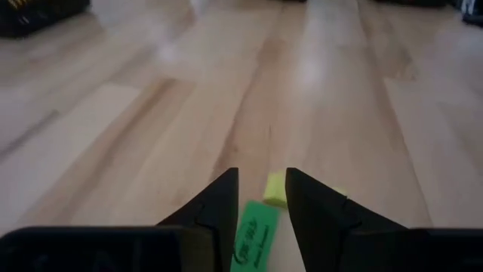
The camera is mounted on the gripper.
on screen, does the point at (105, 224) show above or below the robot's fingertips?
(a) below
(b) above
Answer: (a) below
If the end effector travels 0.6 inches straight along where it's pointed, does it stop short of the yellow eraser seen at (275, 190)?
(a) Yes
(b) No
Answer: (a) Yes
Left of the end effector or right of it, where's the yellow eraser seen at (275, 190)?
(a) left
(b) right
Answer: (b) right
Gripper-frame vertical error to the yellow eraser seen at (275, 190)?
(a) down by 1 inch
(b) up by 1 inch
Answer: (a) down by 1 inch
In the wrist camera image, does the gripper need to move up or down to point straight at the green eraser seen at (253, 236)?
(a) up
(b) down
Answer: (b) down
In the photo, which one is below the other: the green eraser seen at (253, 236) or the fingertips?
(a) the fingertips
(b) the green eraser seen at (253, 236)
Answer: (b) the green eraser seen at (253, 236)
